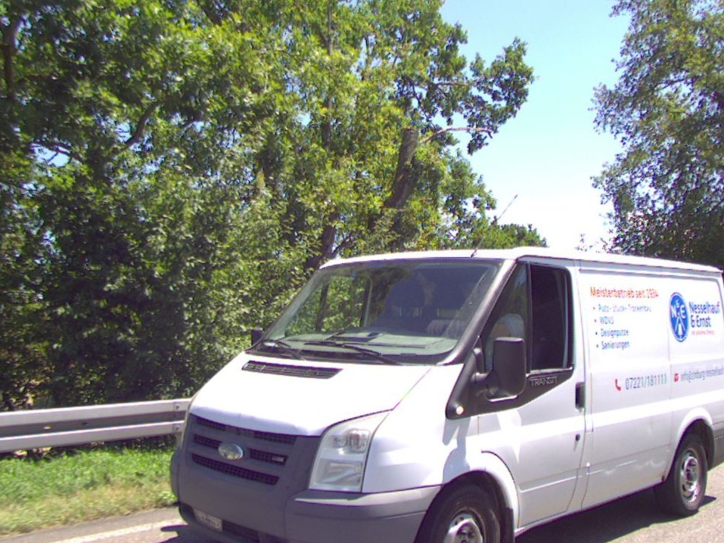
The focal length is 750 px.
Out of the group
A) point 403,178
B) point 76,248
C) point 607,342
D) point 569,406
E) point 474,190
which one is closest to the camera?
point 569,406

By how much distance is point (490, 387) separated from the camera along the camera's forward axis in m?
4.14

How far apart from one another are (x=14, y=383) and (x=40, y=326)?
163 centimetres

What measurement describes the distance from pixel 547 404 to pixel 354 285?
5.78 feet

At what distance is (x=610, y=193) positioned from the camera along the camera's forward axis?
35.6 meters

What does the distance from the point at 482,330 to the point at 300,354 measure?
1193mm

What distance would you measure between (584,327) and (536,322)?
363 mm

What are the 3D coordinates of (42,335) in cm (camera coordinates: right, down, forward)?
(-435, 84, 985)

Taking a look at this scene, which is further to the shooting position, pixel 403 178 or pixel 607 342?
pixel 403 178

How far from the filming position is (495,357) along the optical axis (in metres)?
4.22

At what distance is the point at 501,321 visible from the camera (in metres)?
4.39

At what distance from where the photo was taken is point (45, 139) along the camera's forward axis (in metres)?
8.55

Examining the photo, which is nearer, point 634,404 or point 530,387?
point 530,387

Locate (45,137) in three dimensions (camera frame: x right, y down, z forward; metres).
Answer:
(-3.69, -1.50, 8.54)

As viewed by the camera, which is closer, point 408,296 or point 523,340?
point 523,340

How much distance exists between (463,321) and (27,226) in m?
6.92

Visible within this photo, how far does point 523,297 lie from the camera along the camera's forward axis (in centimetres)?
452

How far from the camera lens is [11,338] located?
9.84 meters

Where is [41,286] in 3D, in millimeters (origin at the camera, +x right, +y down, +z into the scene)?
(-4209, 182, 9552)

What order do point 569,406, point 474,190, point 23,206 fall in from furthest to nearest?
point 474,190
point 23,206
point 569,406

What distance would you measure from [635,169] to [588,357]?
33.9 m

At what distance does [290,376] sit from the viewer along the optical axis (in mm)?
4718

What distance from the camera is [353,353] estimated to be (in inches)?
181
